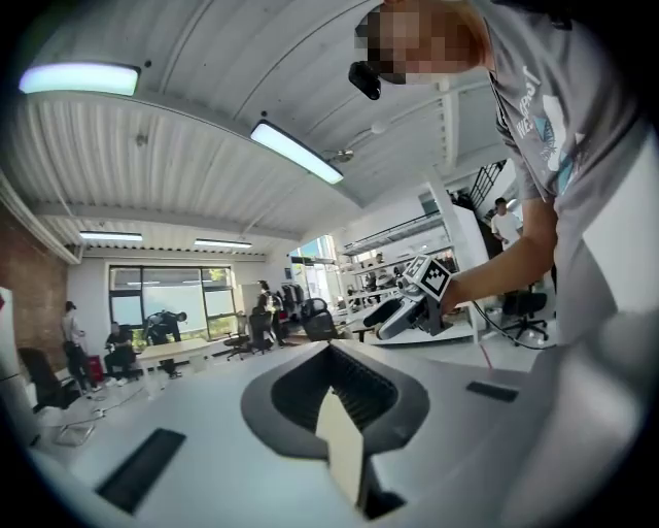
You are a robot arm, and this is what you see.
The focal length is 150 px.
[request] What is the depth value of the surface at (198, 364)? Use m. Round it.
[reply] 2.29 meters
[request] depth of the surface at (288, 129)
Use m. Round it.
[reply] 1.40 meters
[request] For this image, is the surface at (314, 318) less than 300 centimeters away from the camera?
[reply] Yes
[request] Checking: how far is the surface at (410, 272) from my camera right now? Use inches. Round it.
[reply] 12 inches
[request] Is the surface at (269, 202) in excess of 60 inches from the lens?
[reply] Yes
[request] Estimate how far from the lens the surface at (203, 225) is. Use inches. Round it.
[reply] 95 inches
